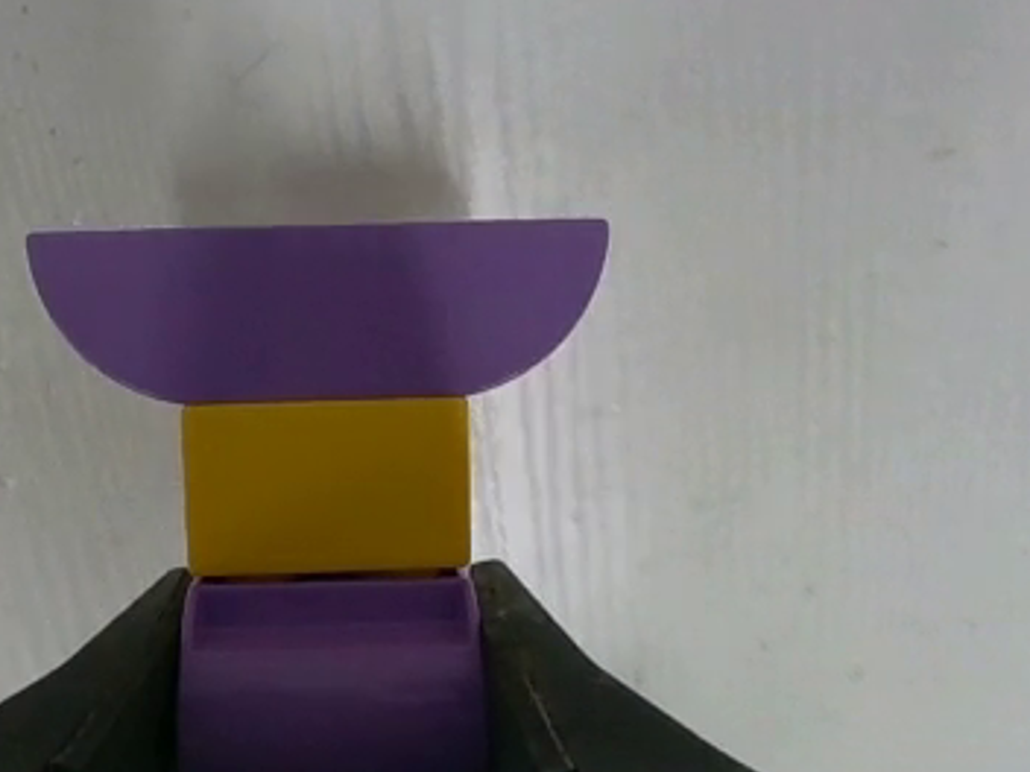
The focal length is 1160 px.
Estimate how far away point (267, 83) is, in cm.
17.2
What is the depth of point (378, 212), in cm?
18.0
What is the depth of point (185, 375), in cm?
12.8
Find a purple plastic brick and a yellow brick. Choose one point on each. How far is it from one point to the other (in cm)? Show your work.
Purple plastic brick: pixel (191, 317), depth ≈ 12.7 cm
Yellow brick: pixel (302, 486), depth ≈ 13.1 cm
Gap in the image plane ≈ 2.2 cm
Depth gap = 13.1 - 12.7 = 0.4 cm
Straight-line distance = √(gap in the image plane² + depth gap²) = √(2.2² + 0.4²) = 2.2 cm
